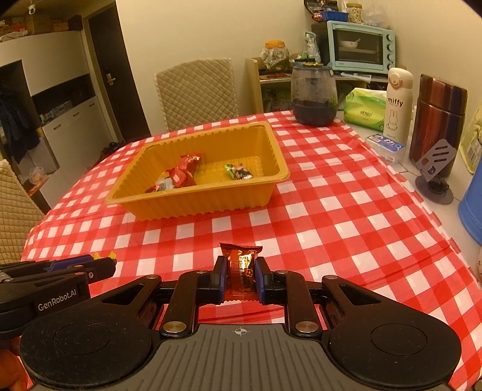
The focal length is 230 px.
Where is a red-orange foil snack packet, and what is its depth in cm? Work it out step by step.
Pixel: (241, 268)
Edges: (237, 300), (241, 245)
Size in pixels = √((241 - 237)² + (300 - 245)²) = 55 px
Real size ≈ 3.4 cm
Depth = focal length × real size / size in pixels = 230 × 3.4 / 55 = 14.2 cm
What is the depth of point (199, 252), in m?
0.288
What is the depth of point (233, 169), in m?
0.392
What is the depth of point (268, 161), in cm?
36.1
